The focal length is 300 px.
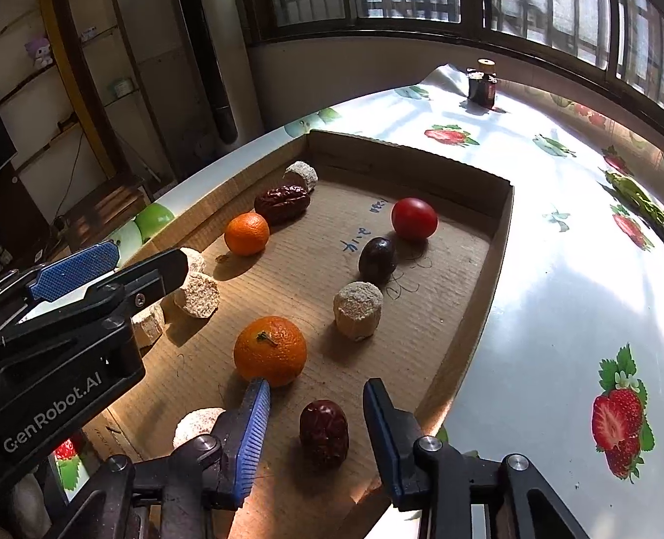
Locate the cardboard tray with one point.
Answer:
(498, 243)

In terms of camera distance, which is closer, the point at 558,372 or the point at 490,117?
the point at 558,372

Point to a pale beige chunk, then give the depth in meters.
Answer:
(358, 310), 0.145 meters

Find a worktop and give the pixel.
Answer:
[580,312]

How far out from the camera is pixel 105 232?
0.859 meters

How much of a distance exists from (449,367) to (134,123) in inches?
77.49

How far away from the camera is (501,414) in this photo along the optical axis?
12.3cm

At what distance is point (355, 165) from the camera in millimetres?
275

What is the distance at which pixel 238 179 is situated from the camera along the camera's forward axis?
238mm

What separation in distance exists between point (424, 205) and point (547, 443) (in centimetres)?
16.3

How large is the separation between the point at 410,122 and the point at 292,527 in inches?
17.76

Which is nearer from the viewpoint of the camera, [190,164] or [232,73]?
[232,73]

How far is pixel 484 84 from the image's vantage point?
1.433 feet

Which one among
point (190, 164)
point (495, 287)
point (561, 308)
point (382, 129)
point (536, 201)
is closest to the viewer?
point (495, 287)

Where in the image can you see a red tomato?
(413, 219)

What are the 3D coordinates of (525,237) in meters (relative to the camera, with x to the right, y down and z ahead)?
(0.157, -0.031, 0.209)

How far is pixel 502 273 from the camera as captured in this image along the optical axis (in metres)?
0.186

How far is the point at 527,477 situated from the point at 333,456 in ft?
0.260

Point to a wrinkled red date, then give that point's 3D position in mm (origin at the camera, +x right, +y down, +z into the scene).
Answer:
(324, 433), at (-3, 66, 109)

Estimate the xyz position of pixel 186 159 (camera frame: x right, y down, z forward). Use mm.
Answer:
(-950, -763, 1762)

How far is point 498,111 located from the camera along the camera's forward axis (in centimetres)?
45.0

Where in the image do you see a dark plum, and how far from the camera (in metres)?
(378, 260), 0.173 metres

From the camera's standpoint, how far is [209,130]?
171.7 centimetres
